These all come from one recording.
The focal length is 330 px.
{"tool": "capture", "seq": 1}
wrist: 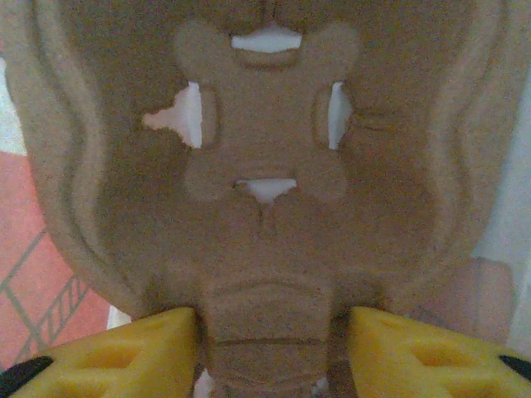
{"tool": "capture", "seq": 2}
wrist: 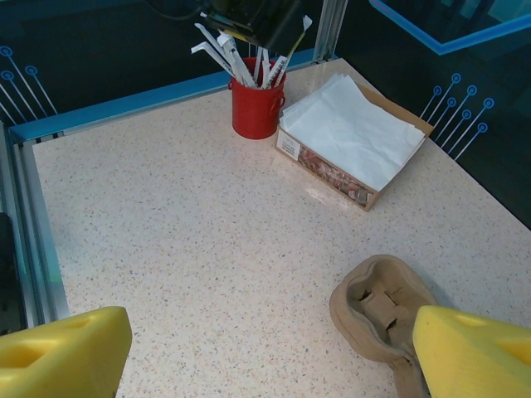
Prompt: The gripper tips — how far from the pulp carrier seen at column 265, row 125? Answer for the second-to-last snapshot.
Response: 0.063 metres

